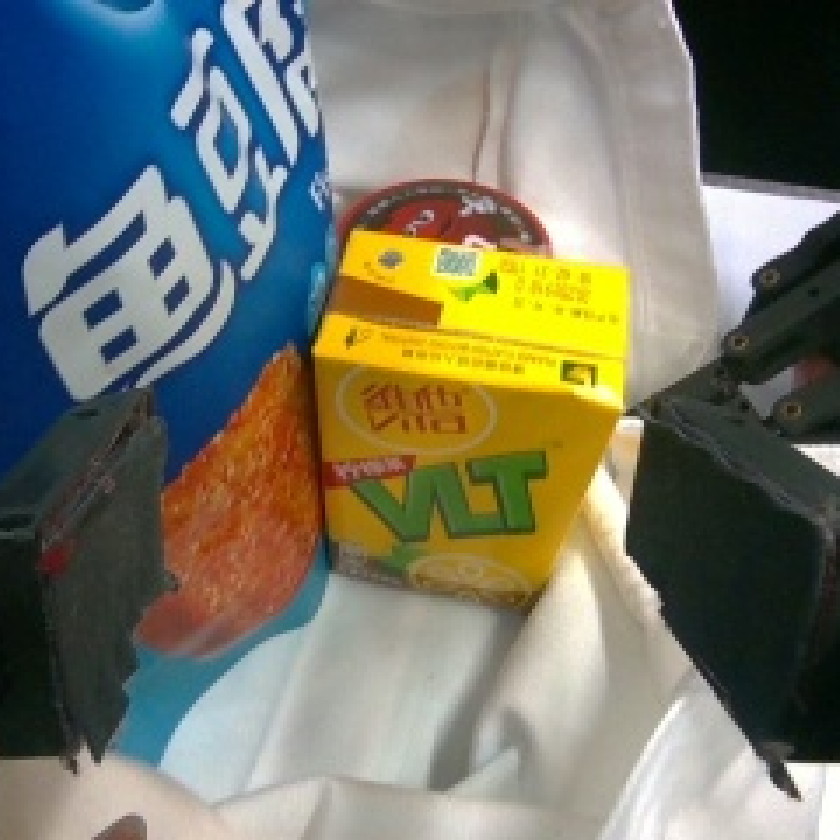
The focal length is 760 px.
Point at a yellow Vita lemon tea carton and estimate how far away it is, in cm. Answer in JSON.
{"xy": [470, 344], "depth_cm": 15.6}
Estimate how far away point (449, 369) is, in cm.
15.3
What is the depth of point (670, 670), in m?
0.175
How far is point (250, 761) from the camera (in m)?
0.211
